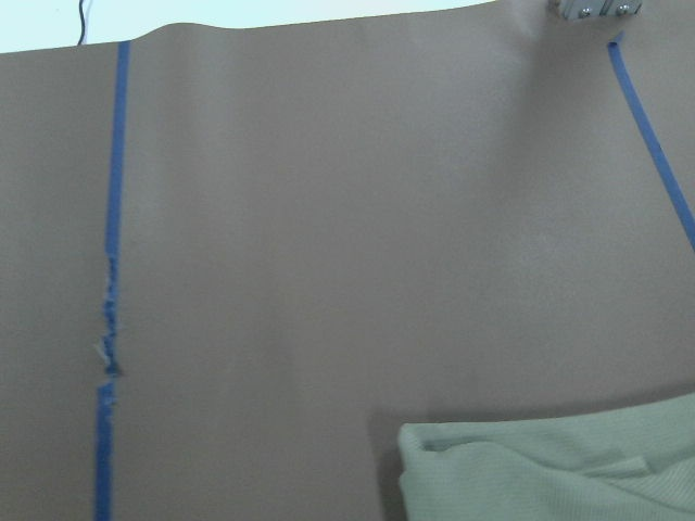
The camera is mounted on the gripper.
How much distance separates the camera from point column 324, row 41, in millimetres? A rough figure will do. ~423 mm.
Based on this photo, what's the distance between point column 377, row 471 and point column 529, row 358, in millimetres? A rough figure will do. ~115 mm.
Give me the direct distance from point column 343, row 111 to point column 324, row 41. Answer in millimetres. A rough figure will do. ~75 mm.
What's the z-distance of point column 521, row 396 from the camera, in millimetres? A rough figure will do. ~303 mm.
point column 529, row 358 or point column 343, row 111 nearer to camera Point column 529, row 358.
